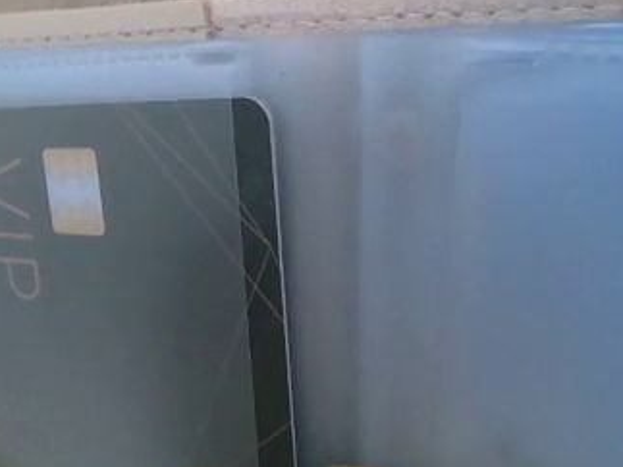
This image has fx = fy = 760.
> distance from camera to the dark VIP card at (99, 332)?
9.8 cm
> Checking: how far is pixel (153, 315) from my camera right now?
9.4 cm
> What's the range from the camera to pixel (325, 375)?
8.9 cm
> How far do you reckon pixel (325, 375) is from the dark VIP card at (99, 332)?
3.1 cm
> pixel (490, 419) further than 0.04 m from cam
yes
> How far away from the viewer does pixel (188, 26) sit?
9.0 cm
